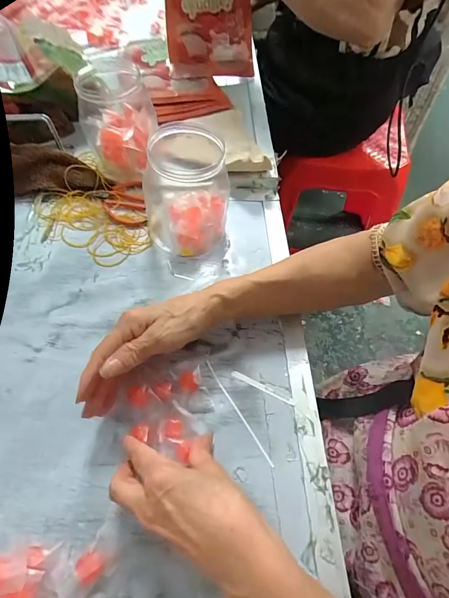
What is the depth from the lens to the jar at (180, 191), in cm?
41.4
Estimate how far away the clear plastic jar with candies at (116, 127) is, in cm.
46.6
